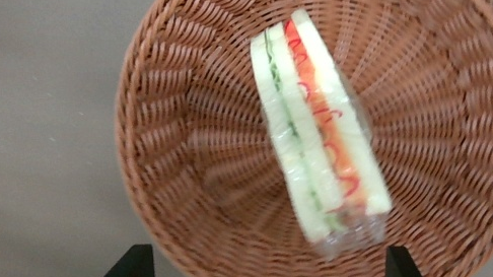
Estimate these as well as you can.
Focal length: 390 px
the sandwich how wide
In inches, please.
2.1 in.
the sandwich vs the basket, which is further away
The basket.
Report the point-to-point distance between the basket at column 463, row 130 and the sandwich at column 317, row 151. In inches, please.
5.8 in.
